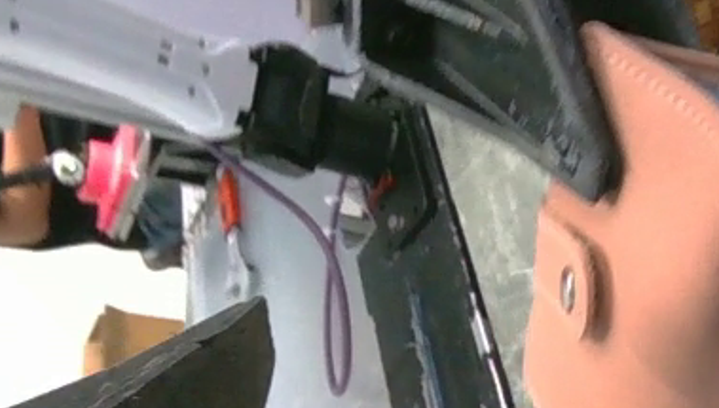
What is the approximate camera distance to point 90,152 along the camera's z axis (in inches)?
65.19

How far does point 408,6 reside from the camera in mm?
206

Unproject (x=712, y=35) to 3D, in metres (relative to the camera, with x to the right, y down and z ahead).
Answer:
(0.174, -0.085, 0.385)

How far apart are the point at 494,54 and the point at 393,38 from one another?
33mm

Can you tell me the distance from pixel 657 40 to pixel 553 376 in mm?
83

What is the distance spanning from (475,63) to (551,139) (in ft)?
0.106

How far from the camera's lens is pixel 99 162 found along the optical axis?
1.629m

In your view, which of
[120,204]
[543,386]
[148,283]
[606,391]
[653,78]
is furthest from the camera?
[148,283]

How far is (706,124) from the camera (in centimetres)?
13.3

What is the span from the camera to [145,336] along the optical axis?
2956 mm

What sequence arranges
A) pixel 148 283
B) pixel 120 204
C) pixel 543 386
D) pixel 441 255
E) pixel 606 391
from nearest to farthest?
pixel 606 391 → pixel 543 386 → pixel 441 255 → pixel 120 204 → pixel 148 283

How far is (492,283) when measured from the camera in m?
0.535

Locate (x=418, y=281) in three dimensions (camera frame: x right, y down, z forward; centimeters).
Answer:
(4.5, 5.8, 62.0)

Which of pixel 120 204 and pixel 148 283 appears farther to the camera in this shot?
pixel 148 283

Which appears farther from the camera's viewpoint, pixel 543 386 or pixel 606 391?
pixel 543 386

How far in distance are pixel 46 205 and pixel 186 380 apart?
66.97 inches

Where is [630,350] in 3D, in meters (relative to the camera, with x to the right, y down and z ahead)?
(0.054, 0.029, 0.157)

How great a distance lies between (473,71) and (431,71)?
15 millimetres

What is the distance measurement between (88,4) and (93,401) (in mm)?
482

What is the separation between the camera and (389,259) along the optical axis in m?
0.665

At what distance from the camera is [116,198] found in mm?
1640

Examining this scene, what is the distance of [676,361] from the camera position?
0.487 feet

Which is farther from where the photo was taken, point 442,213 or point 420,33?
point 442,213
